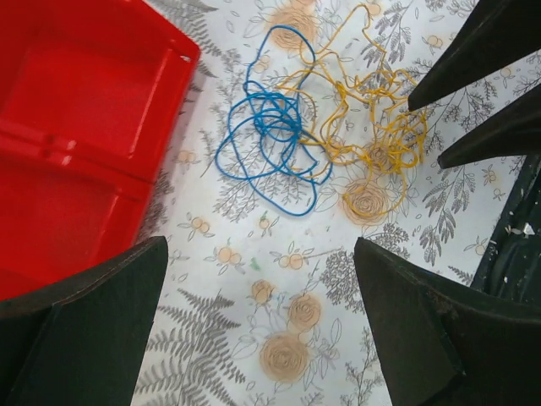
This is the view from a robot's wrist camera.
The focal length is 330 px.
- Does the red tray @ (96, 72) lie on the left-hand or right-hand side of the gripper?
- Left
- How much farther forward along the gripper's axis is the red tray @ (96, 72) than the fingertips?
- 20.6 centimeters
